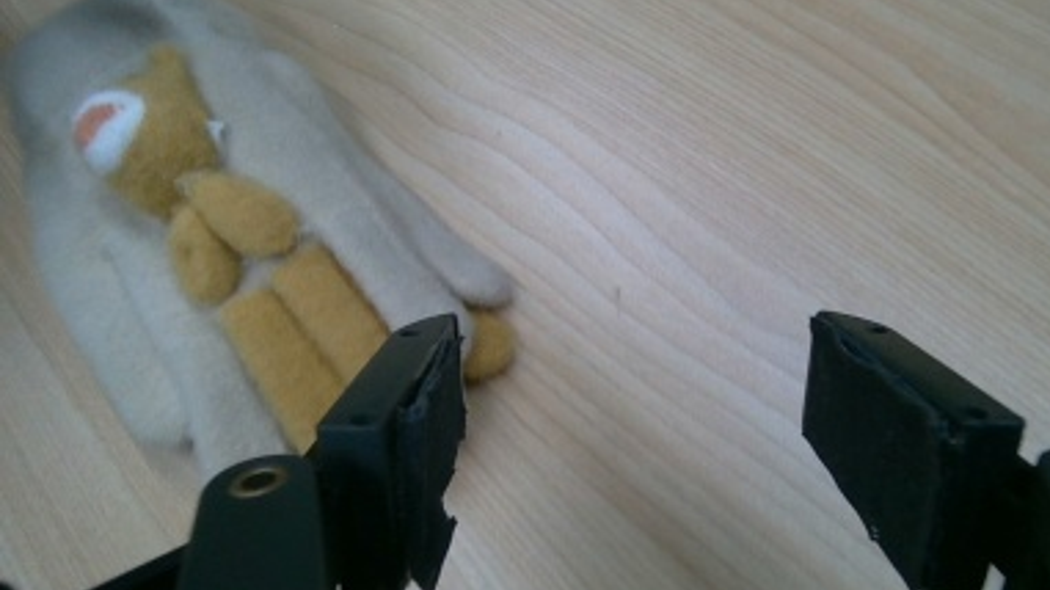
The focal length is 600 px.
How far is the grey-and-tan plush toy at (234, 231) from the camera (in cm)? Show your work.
Actual size ≈ 9.8 cm
Endpoints: (94, 370), (341, 126)
Size in the image = √((341 − 94)² + (370 − 126)²) = 347 px
Depth = focal length × actual size / size in the image = 600 × 9.8 / 347 = 16.9 cm
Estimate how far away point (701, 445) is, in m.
0.165
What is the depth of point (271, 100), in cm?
17.6
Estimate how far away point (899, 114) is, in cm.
20.5
